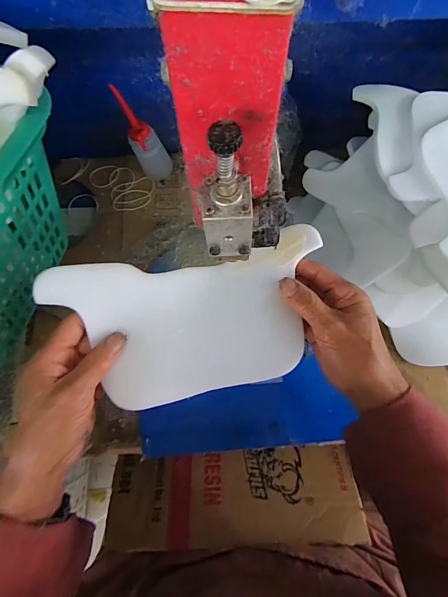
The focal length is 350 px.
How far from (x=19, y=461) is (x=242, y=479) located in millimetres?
343

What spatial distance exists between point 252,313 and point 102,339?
141 mm

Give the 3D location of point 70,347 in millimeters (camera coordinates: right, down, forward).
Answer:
(-136, 40, 320)

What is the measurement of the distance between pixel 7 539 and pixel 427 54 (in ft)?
2.334

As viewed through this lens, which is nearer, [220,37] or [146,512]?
[220,37]

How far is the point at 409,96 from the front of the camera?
0.387 meters

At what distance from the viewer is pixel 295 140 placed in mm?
531

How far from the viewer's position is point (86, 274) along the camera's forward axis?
31.0 cm

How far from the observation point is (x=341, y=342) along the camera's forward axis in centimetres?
31.4

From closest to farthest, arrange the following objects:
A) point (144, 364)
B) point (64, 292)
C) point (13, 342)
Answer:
1. point (64, 292)
2. point (144, 364)
3. point (13, 342)

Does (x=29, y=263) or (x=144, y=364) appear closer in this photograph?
(x=144, y=364)

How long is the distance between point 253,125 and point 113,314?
0.688ft

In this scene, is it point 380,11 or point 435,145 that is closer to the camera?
point 380,11

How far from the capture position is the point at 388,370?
0.309 meters

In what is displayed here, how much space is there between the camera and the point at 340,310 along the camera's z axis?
32.7 cm

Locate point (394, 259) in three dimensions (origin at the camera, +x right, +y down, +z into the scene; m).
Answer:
(0.208, -0.050, 0.426)

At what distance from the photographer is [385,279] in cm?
44.2

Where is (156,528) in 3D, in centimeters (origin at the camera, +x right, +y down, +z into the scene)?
(-9.0, 29.9, 50.8)

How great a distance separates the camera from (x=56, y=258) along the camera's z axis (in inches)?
18.23

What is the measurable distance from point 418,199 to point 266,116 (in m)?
0.254

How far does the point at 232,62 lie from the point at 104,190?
50.2 cm

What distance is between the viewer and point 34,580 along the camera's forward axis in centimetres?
29.1

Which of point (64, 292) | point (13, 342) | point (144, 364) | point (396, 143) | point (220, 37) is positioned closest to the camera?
point (220, 37)
